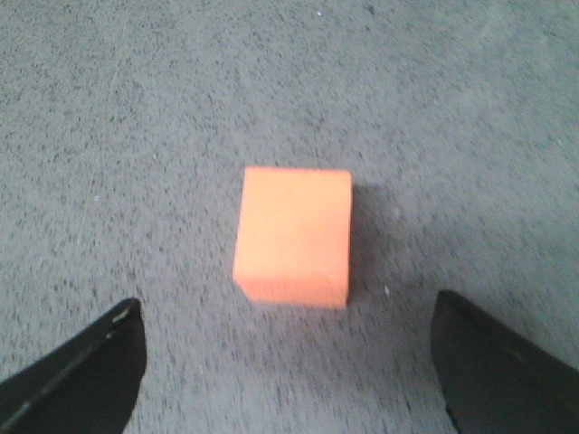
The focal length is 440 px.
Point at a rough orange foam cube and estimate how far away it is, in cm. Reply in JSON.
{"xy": [292, 249], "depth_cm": 23.3}
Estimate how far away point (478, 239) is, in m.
0.288
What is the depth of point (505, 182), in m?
0.301
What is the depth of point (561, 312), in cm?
26.7
